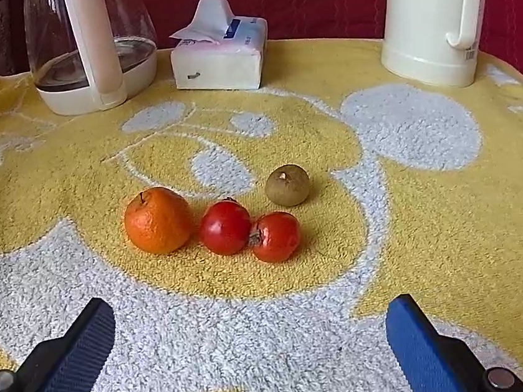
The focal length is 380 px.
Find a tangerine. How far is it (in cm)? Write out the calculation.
Pixel: (157, 219)
Endpoints: (137, 196), (179, 249)
Size in pixels = sqrt((179 - 137)^2 + (249 - 196)^2) = 68 px
Actual size ≈ 3.7 cm
Depth = focal length * actual size / size in pixels = 380 * 3.7 / 68 = 20.7 cm
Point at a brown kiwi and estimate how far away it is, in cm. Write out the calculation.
Pixel: (287, 185)
Endpoints: (272, 203), (305, 170)
Size in pixels = sqrt((305 - 272)^2 + (203 - 170)^2) = 47 px
Actual size ≈ 2.9 cm
Depth = focal length * actual size / size in pixels = 380 * 2.9 / 47 = 23.4 cm
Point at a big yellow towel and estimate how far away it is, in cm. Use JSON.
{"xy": [410, 234], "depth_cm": 21.4}
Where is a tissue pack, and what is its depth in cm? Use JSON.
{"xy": [219, 58], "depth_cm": 37.0}
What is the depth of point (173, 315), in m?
0.182
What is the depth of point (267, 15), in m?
0.838
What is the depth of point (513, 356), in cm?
14.2
